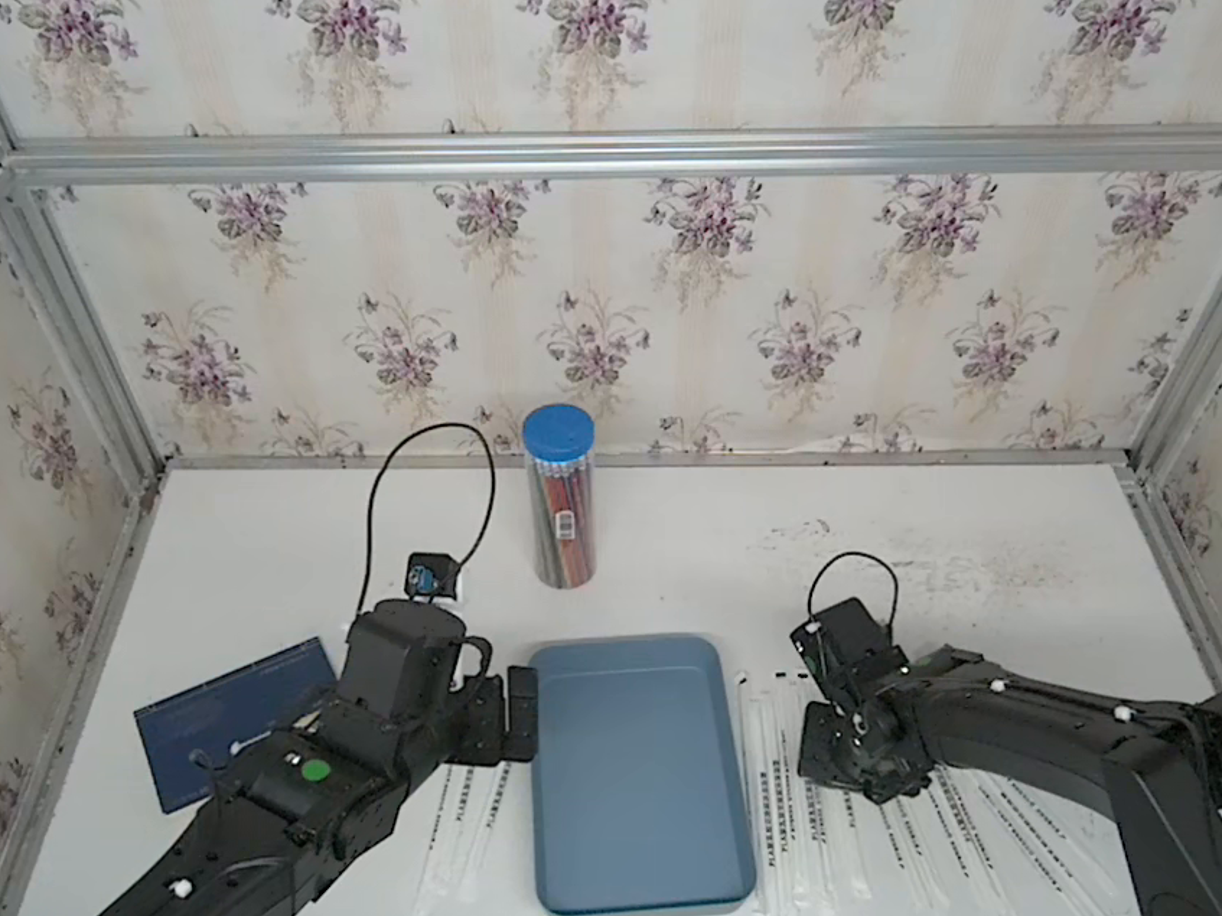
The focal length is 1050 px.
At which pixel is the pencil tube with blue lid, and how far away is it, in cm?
(560, 439), 97.8 cm
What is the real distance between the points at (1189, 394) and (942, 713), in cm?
74.0
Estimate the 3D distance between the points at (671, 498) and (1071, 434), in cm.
48.9
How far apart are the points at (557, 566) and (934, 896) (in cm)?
47.5
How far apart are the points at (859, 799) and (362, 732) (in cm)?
52.4
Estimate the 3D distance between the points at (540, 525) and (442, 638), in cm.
44.4
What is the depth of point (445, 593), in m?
0.720
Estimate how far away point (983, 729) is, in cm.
64.3
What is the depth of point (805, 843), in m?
0.928
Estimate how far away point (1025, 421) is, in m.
1.256
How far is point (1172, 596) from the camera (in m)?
1.133
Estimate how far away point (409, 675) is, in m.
0.610
